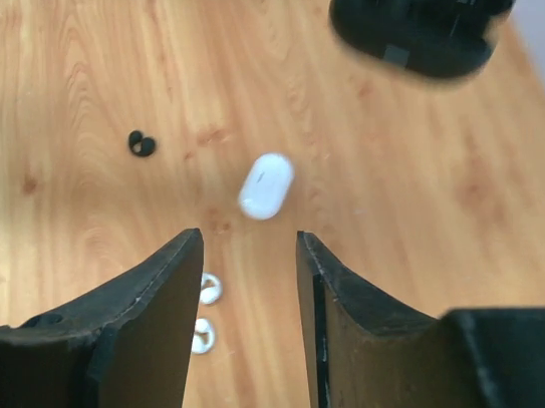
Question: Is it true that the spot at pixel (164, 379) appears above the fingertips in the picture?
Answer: no

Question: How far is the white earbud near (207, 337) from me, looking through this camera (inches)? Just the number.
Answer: 14.2

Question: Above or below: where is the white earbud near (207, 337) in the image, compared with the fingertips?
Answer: below

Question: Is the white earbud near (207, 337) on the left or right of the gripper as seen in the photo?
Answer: left

